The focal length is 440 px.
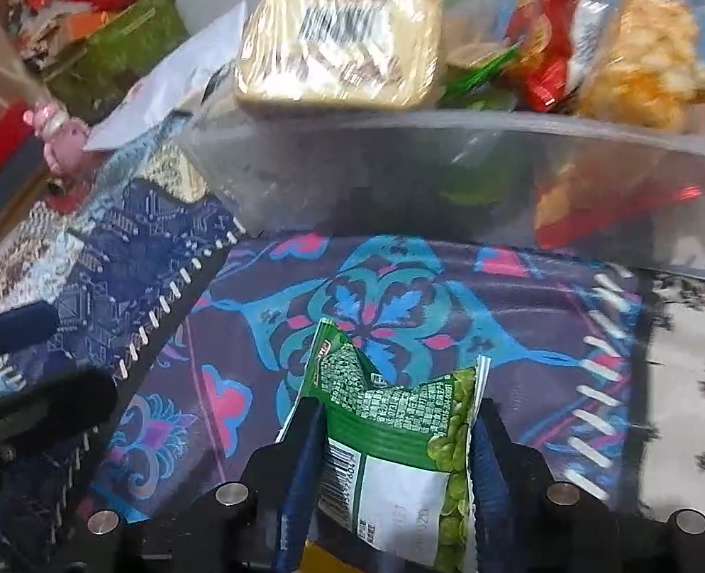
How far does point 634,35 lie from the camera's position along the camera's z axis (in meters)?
0.101

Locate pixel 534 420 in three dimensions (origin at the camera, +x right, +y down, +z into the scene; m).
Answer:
(0.055, 0.040, 0.120)

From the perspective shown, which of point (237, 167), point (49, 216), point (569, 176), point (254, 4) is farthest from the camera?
point (254, 4)

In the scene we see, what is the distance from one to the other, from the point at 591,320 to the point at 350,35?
13.0cm

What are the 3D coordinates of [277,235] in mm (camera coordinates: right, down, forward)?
(-38, -26, 218)

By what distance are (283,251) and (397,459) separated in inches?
5.13

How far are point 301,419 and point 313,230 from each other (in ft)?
0.406

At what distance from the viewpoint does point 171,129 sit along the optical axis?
0.365 m

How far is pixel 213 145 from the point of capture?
0.578 feet

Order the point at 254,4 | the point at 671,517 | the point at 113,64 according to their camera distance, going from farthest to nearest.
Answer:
the point at 254,4, the point at 113,64, the point at 671,517

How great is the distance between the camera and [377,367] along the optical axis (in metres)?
0.154

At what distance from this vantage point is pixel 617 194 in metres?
0.121

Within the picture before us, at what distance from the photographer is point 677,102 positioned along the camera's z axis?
94mm

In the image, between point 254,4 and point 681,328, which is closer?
point 681,328

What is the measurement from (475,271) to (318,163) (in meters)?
0.074

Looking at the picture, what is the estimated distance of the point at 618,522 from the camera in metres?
0.061

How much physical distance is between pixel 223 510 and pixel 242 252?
166 mm

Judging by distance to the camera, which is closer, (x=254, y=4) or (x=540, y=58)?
(x=540, y=58)

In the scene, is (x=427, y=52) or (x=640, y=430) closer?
(x=640, y=430)

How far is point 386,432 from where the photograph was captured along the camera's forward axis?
0.105 metres

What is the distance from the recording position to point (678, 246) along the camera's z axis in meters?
0.127

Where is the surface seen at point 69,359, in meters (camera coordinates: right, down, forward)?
(-0.168, 0.040, 0.218)

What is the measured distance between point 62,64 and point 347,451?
1664 millimetres
